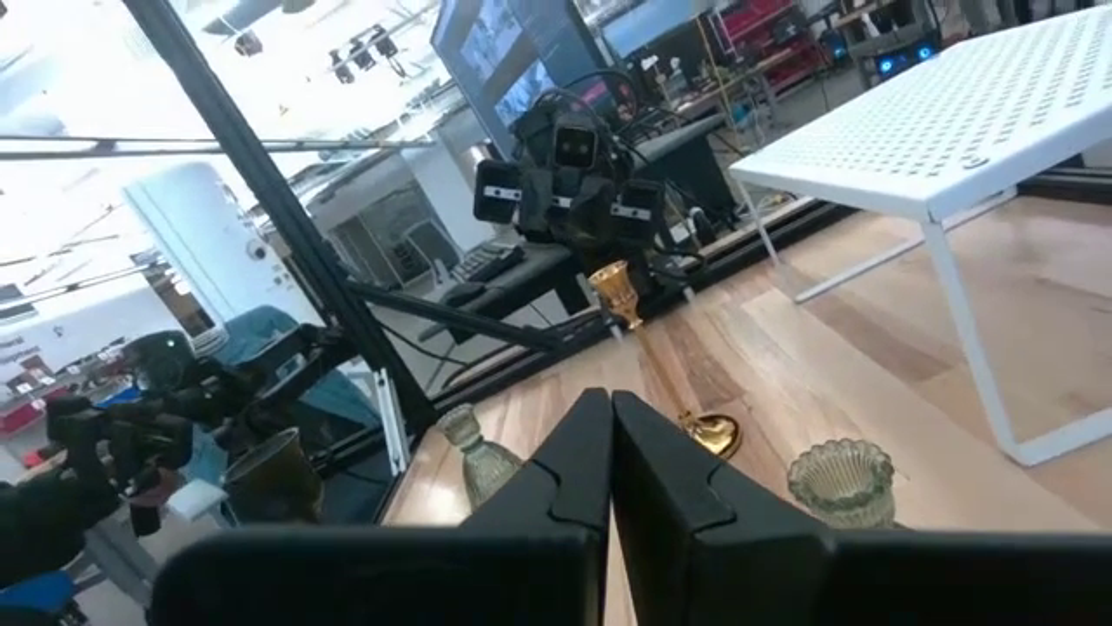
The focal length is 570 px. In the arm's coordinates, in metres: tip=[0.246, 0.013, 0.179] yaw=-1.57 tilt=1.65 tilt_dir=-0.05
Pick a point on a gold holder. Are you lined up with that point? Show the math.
Gold holder: pixel (713, 428)
Where the gripper would land, going straight down: below the image
Gap right in the image ≈ 0.023 m
Gap up in the image ≈ 0.310 m
Image right, in the arm's axes = (cos(yaw), sin(yaw)) = (cos(-1.57), sin(-1.57)) = (0.001, -1.000)
Image up, in the arm's axes = (-sin(yaw), cos(yaw)) = (1.000, 0.001)
Move = gap right × image right + gap up × image up = 0.023 × (0.001, -1.000) + 0.310 × (1.000, 0.001) = (0.310, -0.023) m
Goal = tip + move = (0.246, 0.013) + (0.310, -0.023) = (0.556, -0.010) m
Distance to move = √(0.310² + (-0.023)²) = 0.311 m
Lined up (within 0.02 m)? 0.311 ≥ 0.02, so no
